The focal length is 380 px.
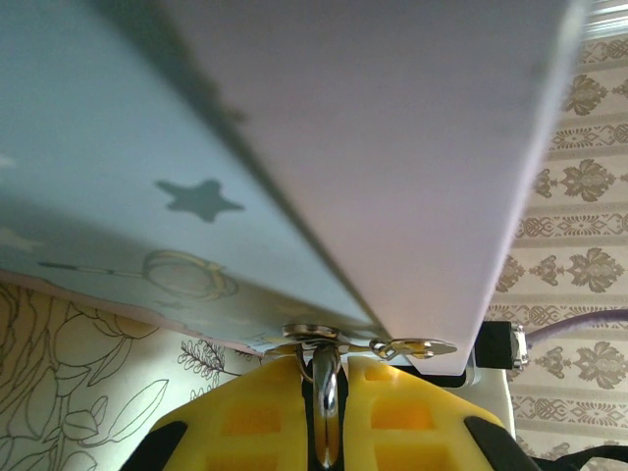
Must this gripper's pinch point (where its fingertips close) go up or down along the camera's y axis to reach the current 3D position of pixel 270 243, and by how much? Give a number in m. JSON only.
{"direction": "up", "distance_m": 0.033}

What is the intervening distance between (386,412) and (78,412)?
64mm

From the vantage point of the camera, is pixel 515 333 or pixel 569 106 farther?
pixel 569 106

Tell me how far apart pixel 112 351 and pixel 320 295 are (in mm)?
55

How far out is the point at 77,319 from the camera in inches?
3.15

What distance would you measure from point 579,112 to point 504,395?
0.615 meters

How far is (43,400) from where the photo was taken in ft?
0.239

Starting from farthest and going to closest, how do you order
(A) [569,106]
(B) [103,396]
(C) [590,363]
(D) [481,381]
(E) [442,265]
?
(A) [569,106], (C) [590,363], (D) [481,381], (B) [103,396], (E) [442,265]

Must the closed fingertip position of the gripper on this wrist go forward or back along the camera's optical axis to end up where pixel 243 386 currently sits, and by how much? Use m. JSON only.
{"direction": "back", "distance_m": 0.018}

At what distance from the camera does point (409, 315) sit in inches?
3.03

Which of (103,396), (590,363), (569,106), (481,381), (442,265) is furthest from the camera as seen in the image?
(569,106)

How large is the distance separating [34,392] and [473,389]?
17.5cm

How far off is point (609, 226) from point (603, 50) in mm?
286

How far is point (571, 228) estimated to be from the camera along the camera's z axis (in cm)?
59.9

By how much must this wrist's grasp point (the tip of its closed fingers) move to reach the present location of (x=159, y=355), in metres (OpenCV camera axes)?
(-0.045, -0.002, 0.009)

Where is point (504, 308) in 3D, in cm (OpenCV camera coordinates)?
(30.4, 11.7, 61.5)

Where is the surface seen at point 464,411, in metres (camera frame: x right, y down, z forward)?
(0.025, 0.030, 0.065)

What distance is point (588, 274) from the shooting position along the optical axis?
585 mm

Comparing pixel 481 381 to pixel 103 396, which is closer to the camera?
pixel 103 396

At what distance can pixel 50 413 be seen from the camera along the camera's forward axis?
74 mm

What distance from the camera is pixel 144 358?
98mm

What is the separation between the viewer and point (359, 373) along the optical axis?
0.081m

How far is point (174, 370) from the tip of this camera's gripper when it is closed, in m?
0.045

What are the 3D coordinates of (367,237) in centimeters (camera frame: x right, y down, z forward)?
(0.7, 0.0, 5.2)

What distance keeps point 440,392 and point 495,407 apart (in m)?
0.130

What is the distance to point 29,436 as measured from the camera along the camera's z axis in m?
0.070
